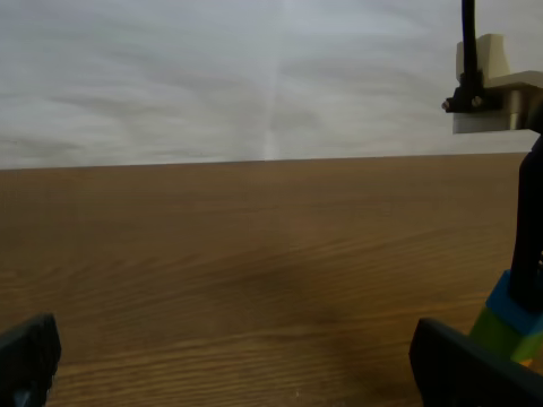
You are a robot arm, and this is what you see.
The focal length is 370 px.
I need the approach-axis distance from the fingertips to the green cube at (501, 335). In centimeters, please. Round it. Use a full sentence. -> In the pointing direction, the distance still to close between the jaws and the green cube at (501, 335) is 10cm.
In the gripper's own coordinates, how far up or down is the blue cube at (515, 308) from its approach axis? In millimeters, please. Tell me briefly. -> The gripper should go 76mm down.
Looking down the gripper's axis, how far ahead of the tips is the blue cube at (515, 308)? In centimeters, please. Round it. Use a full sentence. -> Ignoring sideways offset, the blue cube at (515, 308) is ahead of the fingertips along the approach axis by 10cm.
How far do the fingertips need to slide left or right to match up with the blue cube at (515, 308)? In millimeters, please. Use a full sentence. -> The off-center distance of the blue cube at (515, 308) from the gripper centerline is 161mm right.
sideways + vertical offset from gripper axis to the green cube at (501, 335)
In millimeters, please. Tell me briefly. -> It's 161mm right and 98mm down.
